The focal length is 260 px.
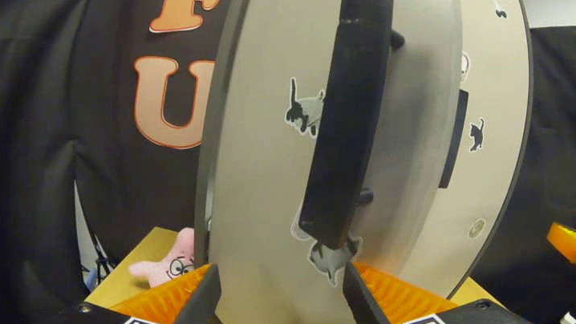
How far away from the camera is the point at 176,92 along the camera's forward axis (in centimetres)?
65.4

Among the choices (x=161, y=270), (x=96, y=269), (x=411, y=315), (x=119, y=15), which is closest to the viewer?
(x=411, y=315)

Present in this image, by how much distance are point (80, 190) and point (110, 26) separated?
62.1cm

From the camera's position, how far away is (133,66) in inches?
24.62

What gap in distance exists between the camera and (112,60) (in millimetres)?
609

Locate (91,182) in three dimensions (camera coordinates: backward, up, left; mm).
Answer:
(-663, -91, 647)

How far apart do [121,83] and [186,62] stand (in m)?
0.23

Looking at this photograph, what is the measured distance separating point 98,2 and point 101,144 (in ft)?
1.86

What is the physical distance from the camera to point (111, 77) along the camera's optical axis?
62.2 centimetres

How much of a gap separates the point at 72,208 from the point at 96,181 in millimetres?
144

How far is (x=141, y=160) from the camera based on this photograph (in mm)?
711

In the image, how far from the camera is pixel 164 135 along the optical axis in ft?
2.26

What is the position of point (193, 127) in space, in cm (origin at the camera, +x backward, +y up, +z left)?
(-68.4, 10.7, 26.6)

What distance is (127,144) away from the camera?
0.69m

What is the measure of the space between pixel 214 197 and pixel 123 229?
0.72 metres

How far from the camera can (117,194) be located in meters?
0.73

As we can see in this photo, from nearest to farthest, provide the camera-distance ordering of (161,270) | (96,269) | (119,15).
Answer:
(161,270)
(119,15)
(96,269)

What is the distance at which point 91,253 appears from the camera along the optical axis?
72.2 cm

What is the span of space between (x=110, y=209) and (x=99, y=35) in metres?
0.67

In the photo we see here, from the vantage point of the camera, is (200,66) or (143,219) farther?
(143,219)

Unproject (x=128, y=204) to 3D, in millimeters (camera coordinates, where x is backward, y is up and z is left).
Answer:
(-747, -173, 541)

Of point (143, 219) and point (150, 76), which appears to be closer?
point (150, 76)

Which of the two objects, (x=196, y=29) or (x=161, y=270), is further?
(x=196, y=29)
